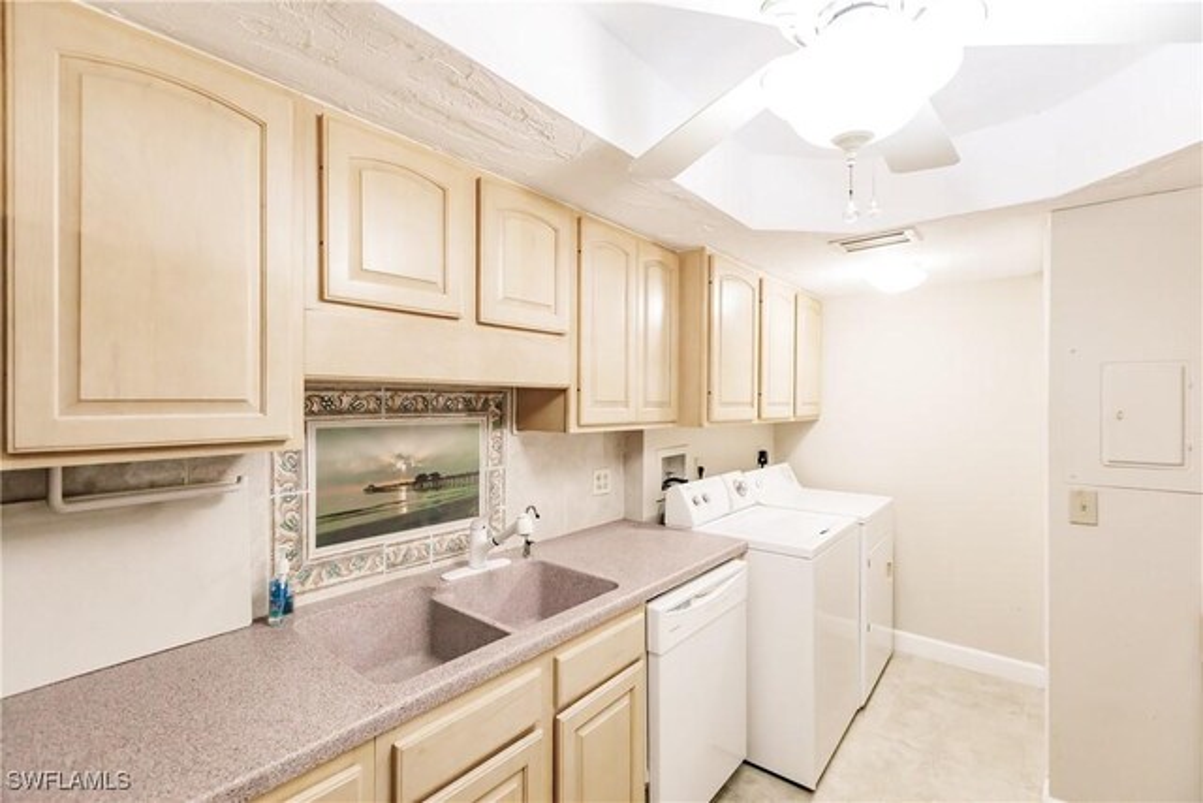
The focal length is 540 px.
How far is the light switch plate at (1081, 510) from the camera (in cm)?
183.5
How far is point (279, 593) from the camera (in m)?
1.361
